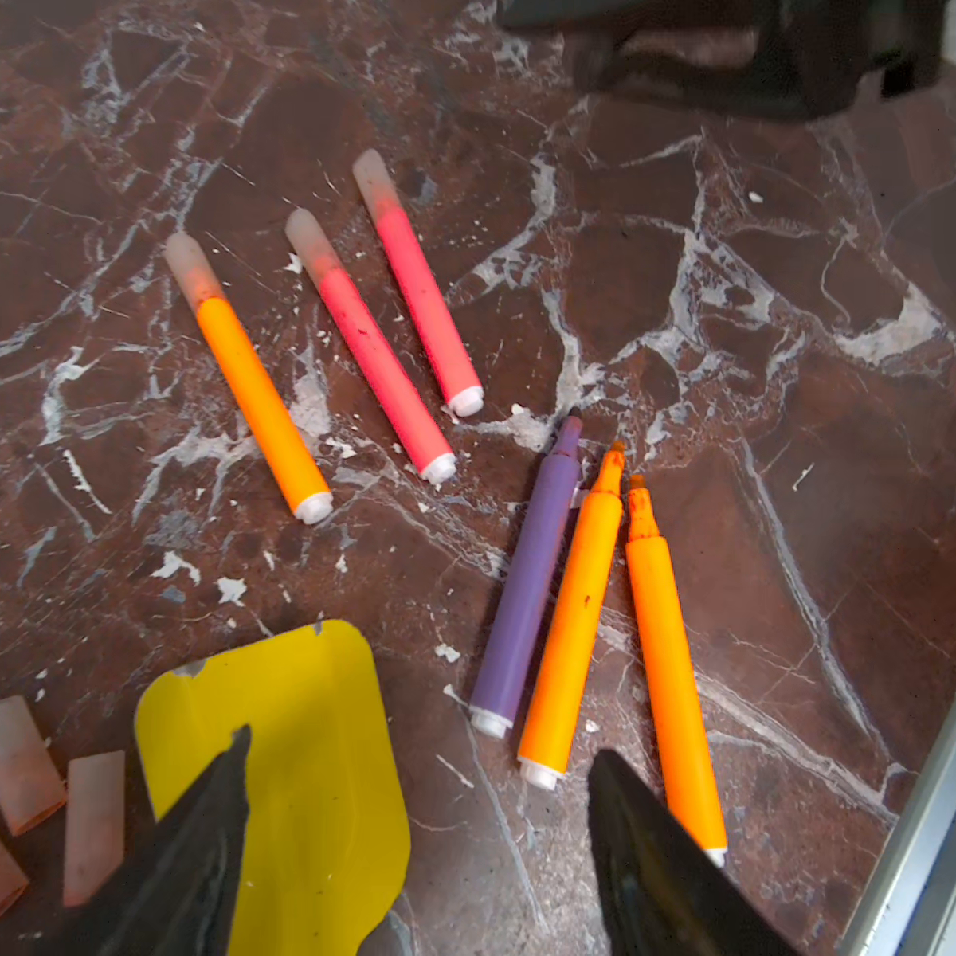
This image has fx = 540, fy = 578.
**Question:** Is the gripper's left side, from the camera's view, the side facing the purple pen near (525, 595)?
**Answer:** no

**Question:** In the unaltered camera image, is the purple pen near (525, 595) to the left or right of the gripper?
**Answer:** right

